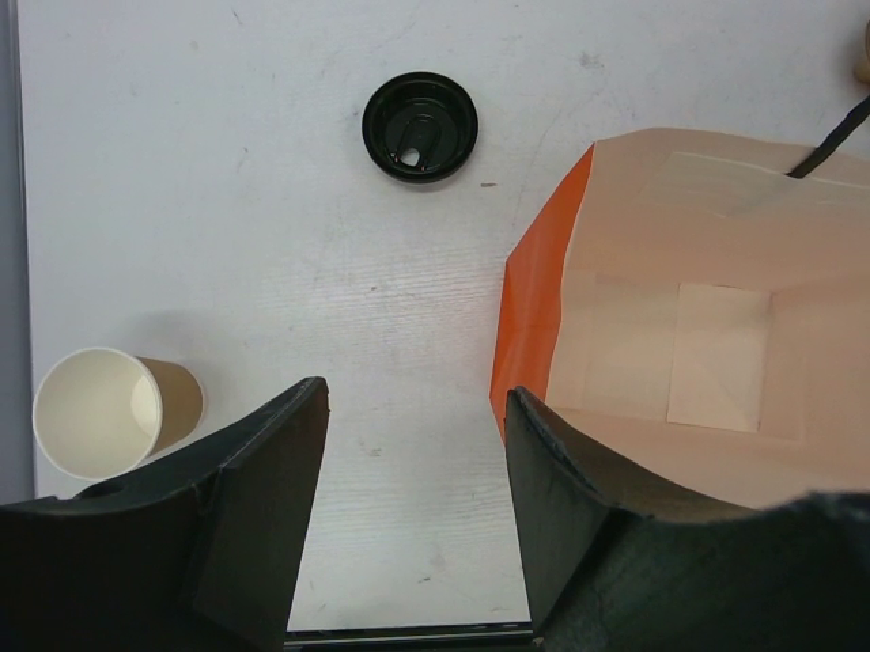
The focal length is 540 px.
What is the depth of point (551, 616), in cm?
9.0
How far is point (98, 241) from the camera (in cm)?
44.5
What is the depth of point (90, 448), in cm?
36.9
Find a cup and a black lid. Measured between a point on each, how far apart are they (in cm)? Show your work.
Cup: pixel (110, 406), depth: about 41.0 cm
Black lid: pixel (422, 116), depth: about 42.7 cm
Offset in the image plane: about 33.4 cm
Depth offset = 42.7 - 41.0 = 1.7 cm
Distance = sqrt(offset in the image plane^2 + depth offset^2) = sqrt(33.4^2 + 1.7^2) = 33.4 cm
